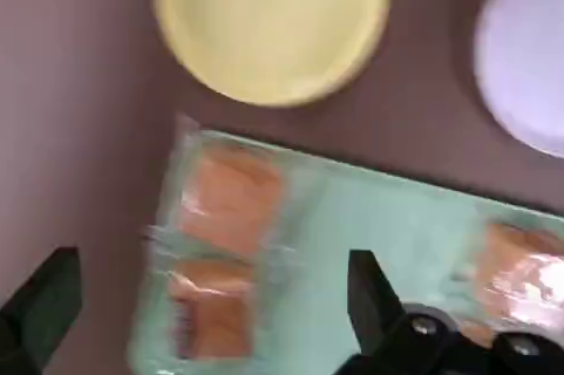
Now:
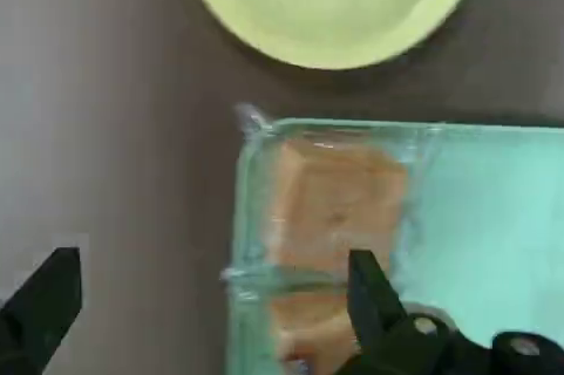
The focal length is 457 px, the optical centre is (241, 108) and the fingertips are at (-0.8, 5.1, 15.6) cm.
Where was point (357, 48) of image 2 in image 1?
[271, 92]
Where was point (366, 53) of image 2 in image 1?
[276, 96]
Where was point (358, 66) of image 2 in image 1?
[267, 104]
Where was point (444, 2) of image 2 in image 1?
[343, 71]
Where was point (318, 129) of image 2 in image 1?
[230, 142]
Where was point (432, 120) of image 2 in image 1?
[321, 154]
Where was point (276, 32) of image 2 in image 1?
[218, 70]
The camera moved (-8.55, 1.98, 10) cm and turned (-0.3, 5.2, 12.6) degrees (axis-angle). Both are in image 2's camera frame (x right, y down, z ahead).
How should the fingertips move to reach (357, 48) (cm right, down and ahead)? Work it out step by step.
Same point in image 1: (271, 92)
Lens distortion: small
Without the rotation = (271, 92) rotated by (0.3, -5.2, -12.6) degrees = (225, 88)
Disparity in x = 225 - 357 = -132 px
Pixels from centre = 225 - 241 = -16 px
Depth = (focal length * move right - pixels from centre * move ahead) / disparity = (457 * (-8.55) - (-16) * 10) / (-132) = (-3907.35 - (-160)) / (-132) = -3747.35 / (-132) = 28.4 cm
Right of the camera = (x - centre x) * depth / focal length = (357 - 241) * 28.4 / 457 = 7.2 cm
Down from the camera = (y - centre y) * depth / focal length = (48 - 108) * 28.4 / 457 = -3.7 cm
Offset = (right, down, depth) - fingertips = (7.2, -3.7, 28.4) - (-0.8, 5.1, 15.6) = (8.0, -8.8, 12.8) cm
Would the fingertips close on that exact spot? no
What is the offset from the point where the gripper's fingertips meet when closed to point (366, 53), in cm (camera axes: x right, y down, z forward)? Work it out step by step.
Same point in image 1: (276, 96)
Lens distortion: small
Without the rotation = (276, 96) rotated by (0.3, -5.2, -12.6) degrees = (231, 91)
Disparity in x = 231 - 366 = -135 px
Pixels from centre = 231 - 241 = -10 px
Depth = (focal length * move right - pixels from centre * move ahead) / disparity = (457 * (-8.55) - (-10) * 10) / (-135) = (-3907.35 - (-100)) / (-135) = -3807.35 / (-135) = 28.2 cm
Right of the camera = (x - centre x) * depth / focal length = (366 - 241) * 28.2 / 457 = 7.7 cm
Down from the camera = (y - centre y) * depth / focal length = (53 - 108) * 28.2 / 457 = -3.4 cm
Offset = (right, down, depth) - fingertips = (7.7, -3.4, 28.2) - (-0.8, 5.1, 15.6) = (8.5, -8.5, 12.6) cm
Would the fingertips close on that exact spot? no
